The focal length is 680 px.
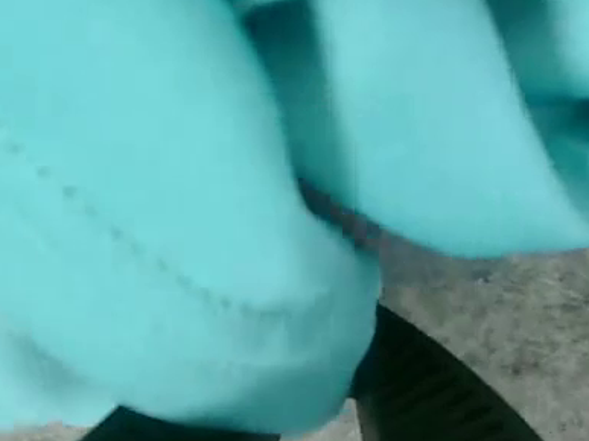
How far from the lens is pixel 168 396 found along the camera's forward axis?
0.093m

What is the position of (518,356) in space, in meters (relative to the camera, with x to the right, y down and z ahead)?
(0.040, 0.025, 0.121)

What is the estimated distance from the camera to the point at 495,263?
11.4cm

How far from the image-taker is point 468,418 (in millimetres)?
94

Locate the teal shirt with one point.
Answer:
(174, 131)

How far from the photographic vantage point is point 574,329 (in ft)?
0.385

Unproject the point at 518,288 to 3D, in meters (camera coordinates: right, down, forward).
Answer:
(0.038, 0.012, 0.115)

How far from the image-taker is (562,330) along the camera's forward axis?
11.8 cm

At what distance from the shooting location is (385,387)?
0.103m

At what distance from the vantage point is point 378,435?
0.312 ft

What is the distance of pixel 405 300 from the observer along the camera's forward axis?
0.390 feet
